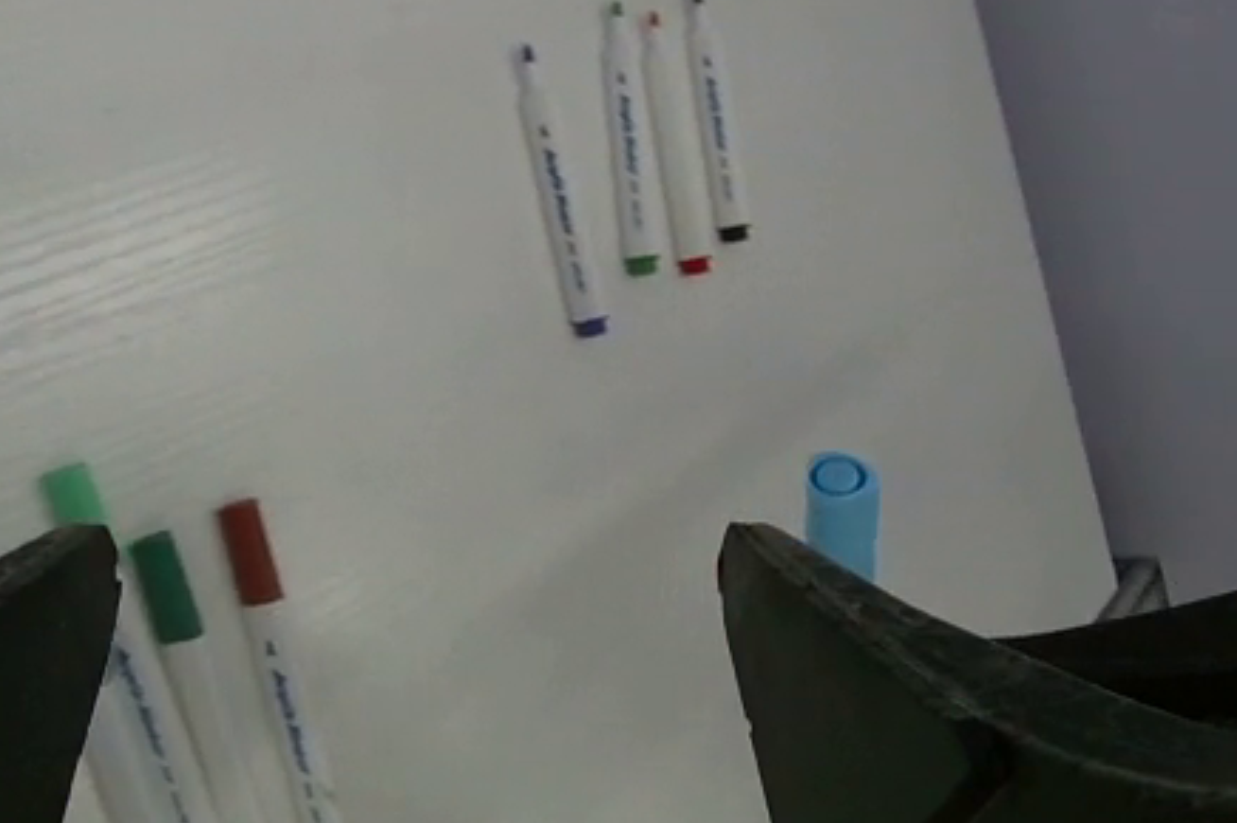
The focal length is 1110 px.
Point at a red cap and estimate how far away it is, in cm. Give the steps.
Location: (239, 517)
Edge pixels: (236, 504), (263, 603)
Span in the image = √((263 - 236)² + (603 - 504)²) = 103 px
Physical span ≈ 3.0 cm
Depth = focal length · physical span / span in the image = 1110 · 3.0 / 103 = 32.3 cm
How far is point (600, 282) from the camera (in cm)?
43.6
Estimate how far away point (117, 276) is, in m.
0.309
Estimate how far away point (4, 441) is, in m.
0.286
